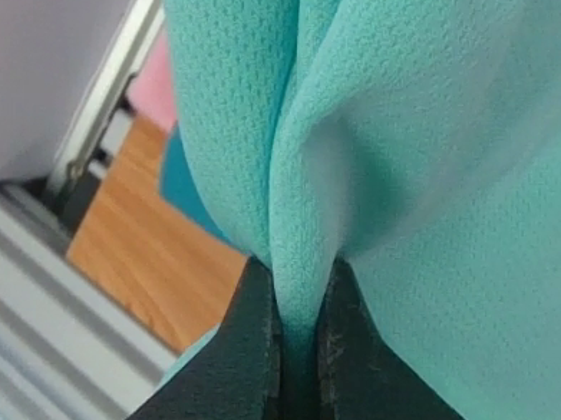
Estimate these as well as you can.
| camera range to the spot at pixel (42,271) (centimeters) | 47 |
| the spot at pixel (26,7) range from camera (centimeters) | 42 |
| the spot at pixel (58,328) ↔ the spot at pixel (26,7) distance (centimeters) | 16 |
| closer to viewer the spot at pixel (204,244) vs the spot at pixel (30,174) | spot at pixel (204,244) |
